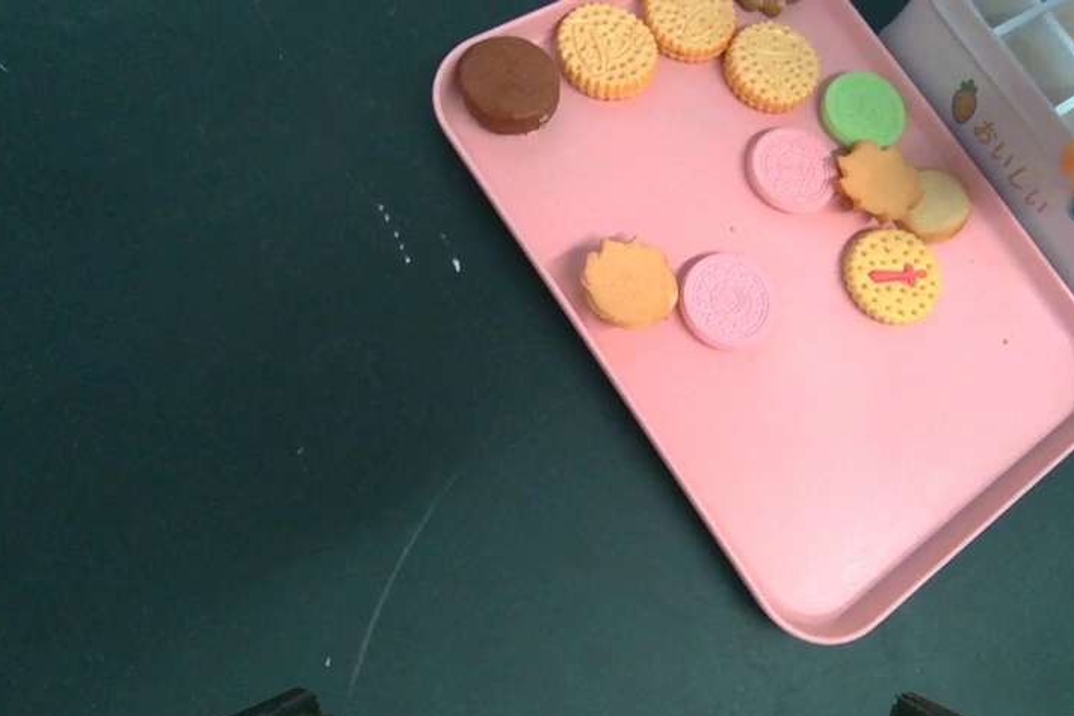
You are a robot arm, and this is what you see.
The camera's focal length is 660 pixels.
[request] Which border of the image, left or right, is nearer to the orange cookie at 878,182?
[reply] right
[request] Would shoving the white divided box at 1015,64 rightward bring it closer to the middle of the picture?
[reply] no
